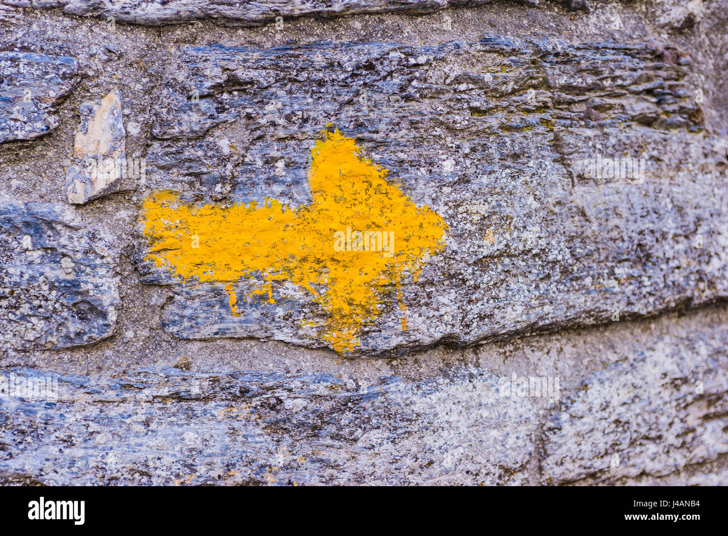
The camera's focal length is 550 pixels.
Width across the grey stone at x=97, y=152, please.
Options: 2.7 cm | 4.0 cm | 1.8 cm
4.0 cm
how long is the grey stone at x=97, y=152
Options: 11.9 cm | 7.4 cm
7.4 cm
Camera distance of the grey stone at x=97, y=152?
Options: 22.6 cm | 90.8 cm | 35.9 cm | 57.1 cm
35.9 cm
